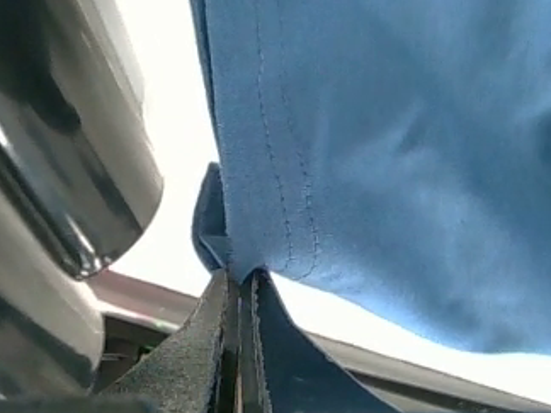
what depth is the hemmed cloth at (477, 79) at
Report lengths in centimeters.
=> Depth: 17.6 cm.
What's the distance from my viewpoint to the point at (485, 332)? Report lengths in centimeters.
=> Looks like 20.9 cm.
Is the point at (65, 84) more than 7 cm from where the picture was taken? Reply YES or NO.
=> YES
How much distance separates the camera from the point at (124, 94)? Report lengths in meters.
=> Looks like 0.194 m.
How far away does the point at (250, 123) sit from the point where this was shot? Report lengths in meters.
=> Depth: 0.171 m.
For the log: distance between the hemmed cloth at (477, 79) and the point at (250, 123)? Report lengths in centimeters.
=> Roughly 6.1 cm.
